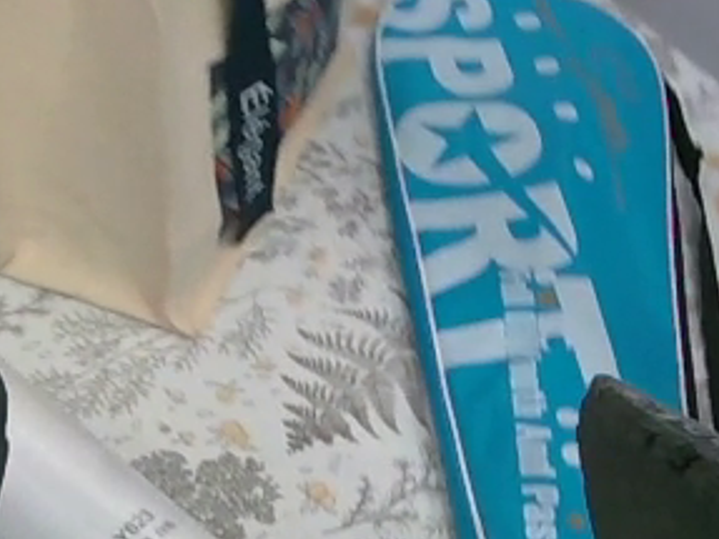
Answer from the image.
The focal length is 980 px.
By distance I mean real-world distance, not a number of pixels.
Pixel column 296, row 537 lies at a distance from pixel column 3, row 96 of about 28.2 cm.
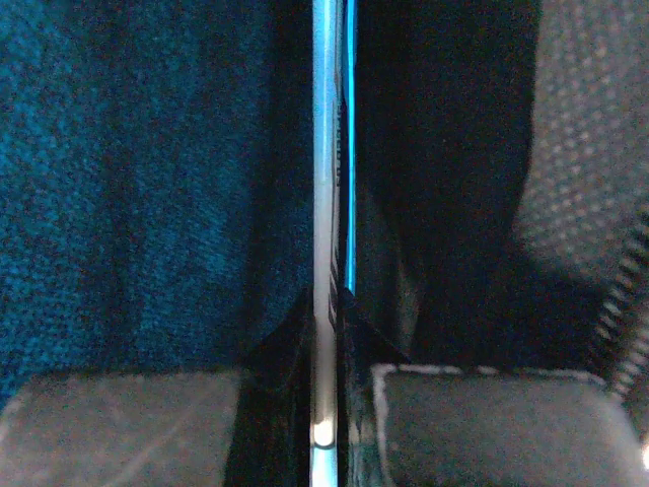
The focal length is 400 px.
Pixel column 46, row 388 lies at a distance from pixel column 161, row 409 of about 1.0 cm.
